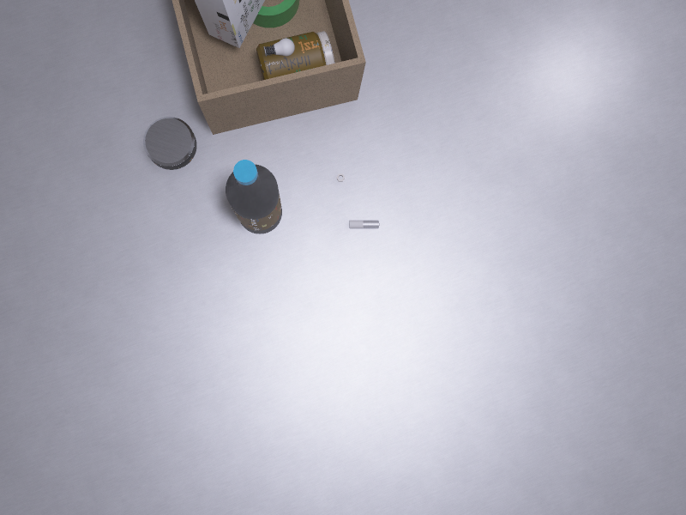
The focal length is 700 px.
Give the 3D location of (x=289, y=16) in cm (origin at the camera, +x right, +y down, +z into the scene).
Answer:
(-9.4, -42.0, 121.5)

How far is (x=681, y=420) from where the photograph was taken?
1193 mm

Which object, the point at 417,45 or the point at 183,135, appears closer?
the point at 183,135

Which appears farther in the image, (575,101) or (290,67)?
(575,101)

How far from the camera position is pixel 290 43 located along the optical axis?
1113 mm

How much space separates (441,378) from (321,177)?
0.401 m

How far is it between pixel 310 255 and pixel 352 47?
0.347 meters

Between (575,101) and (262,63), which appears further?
(575,101)

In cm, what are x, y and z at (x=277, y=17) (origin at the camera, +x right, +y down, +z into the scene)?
(-11.2, -41.1, 119.3)

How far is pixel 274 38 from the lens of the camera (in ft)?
4.023

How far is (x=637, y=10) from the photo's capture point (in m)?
1.273

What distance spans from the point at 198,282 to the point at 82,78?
40.8 cm

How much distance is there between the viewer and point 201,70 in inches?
47.39

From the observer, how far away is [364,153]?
3.987ft

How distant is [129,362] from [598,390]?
794 mm

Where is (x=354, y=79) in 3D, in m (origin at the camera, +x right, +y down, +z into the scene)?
(0.019, -0.286, 1.118)

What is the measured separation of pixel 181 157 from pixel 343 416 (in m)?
0.510

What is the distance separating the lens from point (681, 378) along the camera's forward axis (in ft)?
3.941

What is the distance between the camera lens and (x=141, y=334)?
116.0 cm

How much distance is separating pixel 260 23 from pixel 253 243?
0.385m

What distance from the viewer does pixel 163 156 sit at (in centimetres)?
116.0
